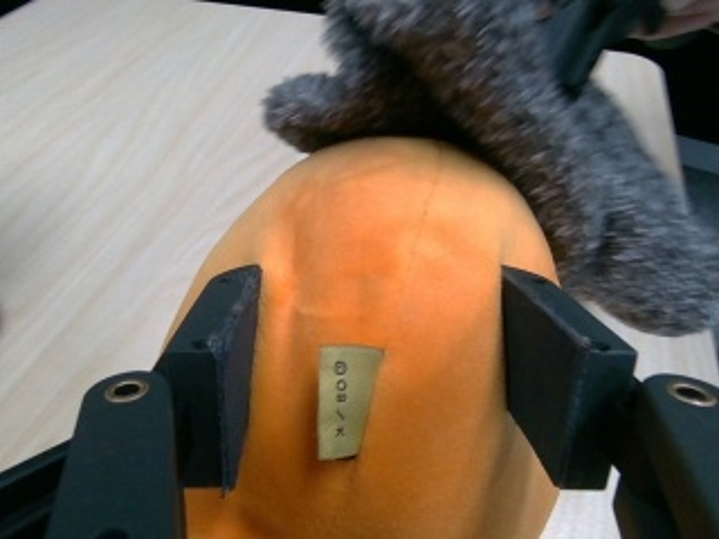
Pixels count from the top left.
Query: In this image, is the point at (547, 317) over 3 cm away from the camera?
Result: Yes.
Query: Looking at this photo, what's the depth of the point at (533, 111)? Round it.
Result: 10 cm.
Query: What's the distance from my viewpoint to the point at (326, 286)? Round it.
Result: 9 cm.
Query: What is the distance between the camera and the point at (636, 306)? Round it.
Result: 14 cm.
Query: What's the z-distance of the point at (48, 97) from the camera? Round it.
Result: 36 cm.
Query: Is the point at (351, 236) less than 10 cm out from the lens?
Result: Yes.
